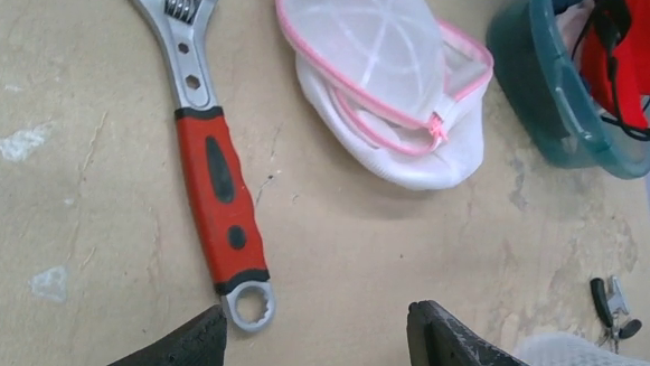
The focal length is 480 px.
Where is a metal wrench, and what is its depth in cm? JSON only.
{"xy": [173, 0], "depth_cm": 27.9}
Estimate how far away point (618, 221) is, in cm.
63.8
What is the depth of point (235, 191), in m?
0.281
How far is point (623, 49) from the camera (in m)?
0.517
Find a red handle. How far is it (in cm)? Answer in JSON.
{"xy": [219, 197], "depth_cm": 27.4}
